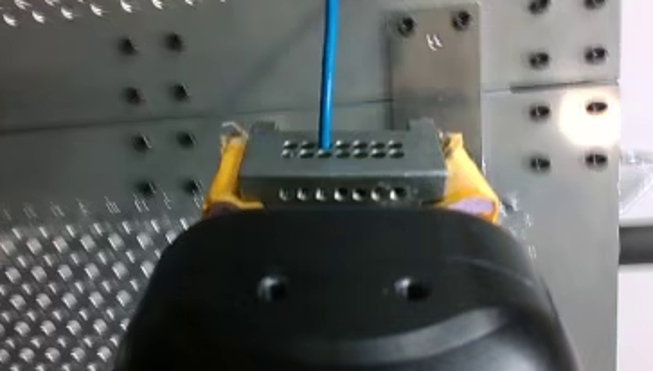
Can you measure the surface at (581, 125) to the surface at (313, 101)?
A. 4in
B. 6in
B
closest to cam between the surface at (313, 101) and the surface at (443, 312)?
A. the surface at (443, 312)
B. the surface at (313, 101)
A
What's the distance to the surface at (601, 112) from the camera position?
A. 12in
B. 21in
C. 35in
A
